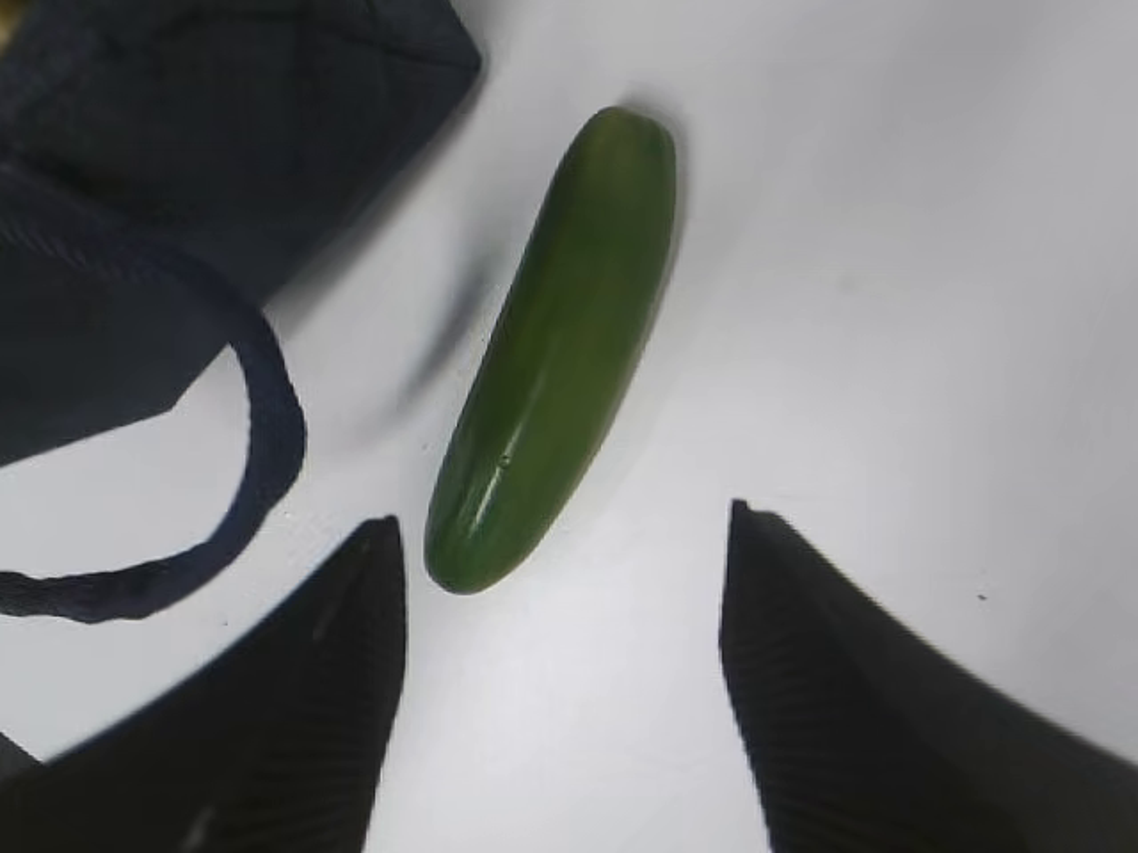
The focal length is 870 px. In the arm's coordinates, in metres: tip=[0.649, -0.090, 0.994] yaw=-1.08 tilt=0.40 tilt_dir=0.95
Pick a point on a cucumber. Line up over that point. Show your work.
Cucumber: at (566, 342)
Where the gripper would land: (652, 424)
Error right in the picture ≈ -0.023 m
Error up in the picture ≈ 0.031 m
Picture right, in the arm's axes = (cos(yaw), sin(yaw)) = (cos(-1.08), sin(-1.08)) = (0.471, -0.882)
Picture up, in the arm's axes = (-sin(yaw), cos(yaw)) = (0.882, 0.471)
Move = error right × picture right + error up × picture up = -0.023 × (0.471, -0.882) + 0.031 × (0.882, 0.471) = (0.017, 0.035) m
New position = tip + move = (0.649, -0.090) + (0.017, 0.035) = (0.666, -0.055) m
Length of the move = √(0.017² + 0.035²) = 0.039 m
Already lined up (within 0.02 m)? 0.039 ≥ 0.02, so no
